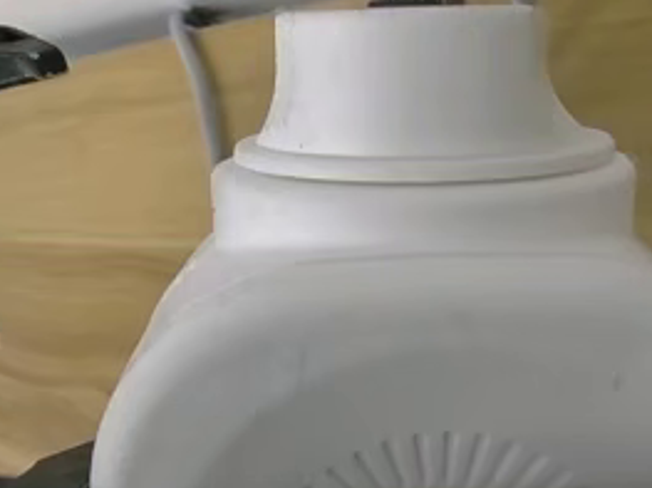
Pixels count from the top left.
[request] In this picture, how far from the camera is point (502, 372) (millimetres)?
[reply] 69
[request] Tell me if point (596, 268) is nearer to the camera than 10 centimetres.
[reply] Yes.
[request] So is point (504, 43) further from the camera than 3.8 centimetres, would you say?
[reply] Yes.
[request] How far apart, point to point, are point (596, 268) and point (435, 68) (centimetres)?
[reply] 1.9
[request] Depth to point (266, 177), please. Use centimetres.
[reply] 7.9
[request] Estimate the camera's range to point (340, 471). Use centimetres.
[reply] 7.2
